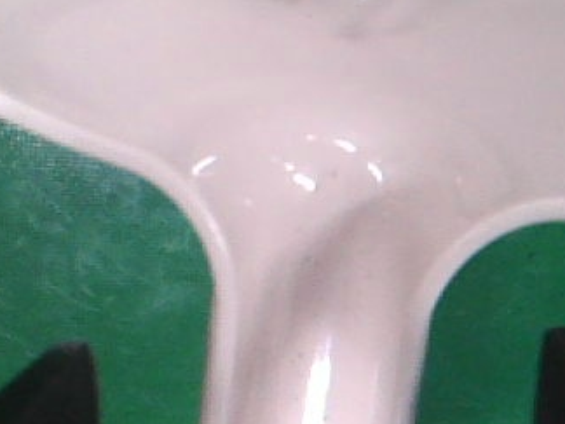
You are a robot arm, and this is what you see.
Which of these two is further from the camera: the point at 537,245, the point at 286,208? point at 537,245
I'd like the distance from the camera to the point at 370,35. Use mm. 154
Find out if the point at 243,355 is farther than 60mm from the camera yes
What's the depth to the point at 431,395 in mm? 205
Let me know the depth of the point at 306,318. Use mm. 123
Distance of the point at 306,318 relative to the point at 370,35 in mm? 58
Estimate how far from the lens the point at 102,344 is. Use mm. 206
